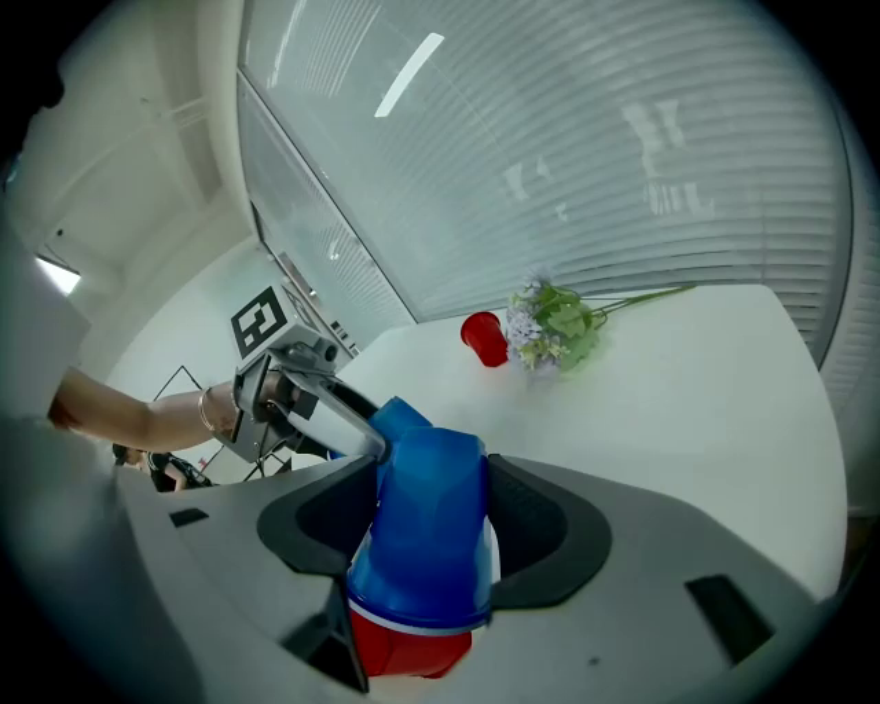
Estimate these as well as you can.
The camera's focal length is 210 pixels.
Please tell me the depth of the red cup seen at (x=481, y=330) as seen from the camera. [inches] Estimated at 12.6 in.
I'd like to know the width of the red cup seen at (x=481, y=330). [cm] Just about 5.2 cm.
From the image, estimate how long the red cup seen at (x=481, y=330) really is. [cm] Looks like 9.2 cm.
